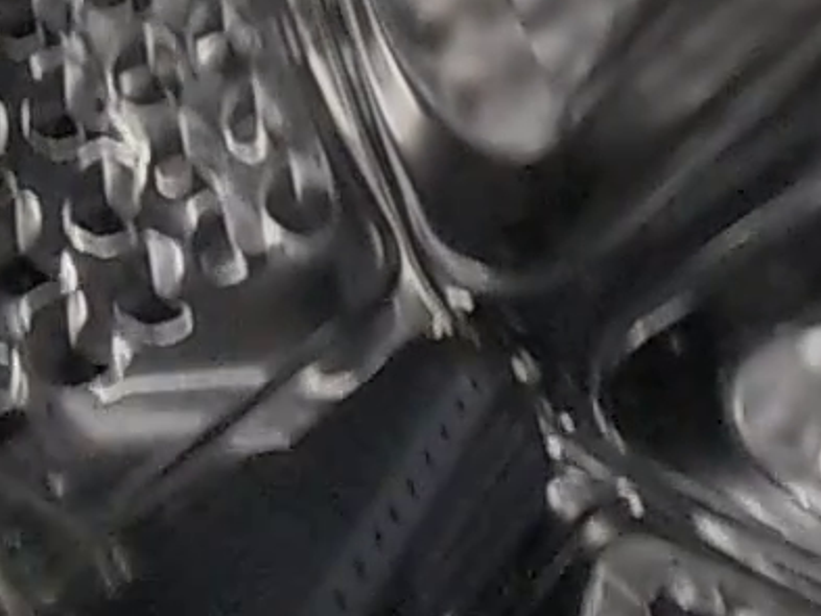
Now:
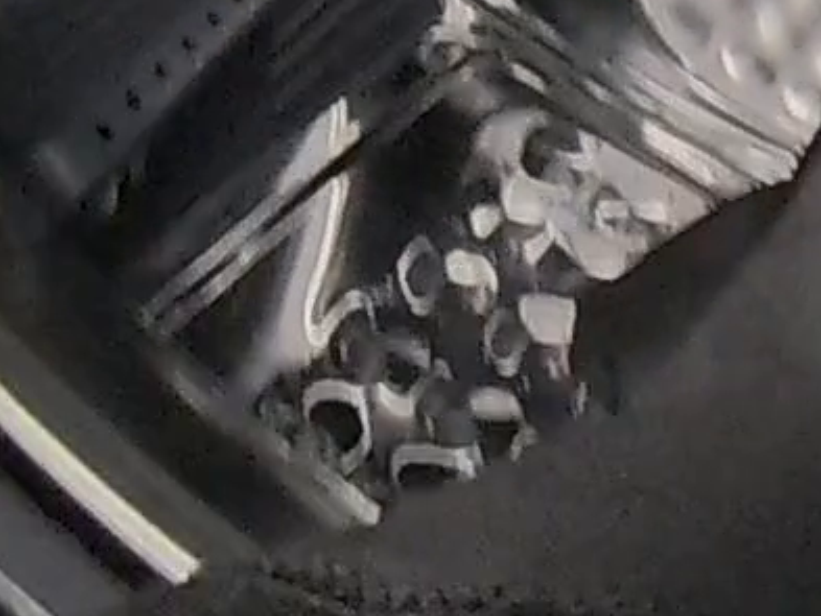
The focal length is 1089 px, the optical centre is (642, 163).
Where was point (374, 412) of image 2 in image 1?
out of view
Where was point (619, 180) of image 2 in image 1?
out of view
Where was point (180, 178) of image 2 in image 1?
out of view
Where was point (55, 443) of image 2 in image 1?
out of view
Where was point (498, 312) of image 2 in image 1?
out of view
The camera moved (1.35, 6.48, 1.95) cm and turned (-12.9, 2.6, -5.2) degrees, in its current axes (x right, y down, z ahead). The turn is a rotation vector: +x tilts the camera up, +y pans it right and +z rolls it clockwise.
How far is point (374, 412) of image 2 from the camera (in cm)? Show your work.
Match in image 1: out of view, so can't triangulate
Depth ≈ 25.4 cm
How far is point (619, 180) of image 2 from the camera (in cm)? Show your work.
Match in image 1: out of view, so can't triangulate
Depth ≈ 33.6 cm
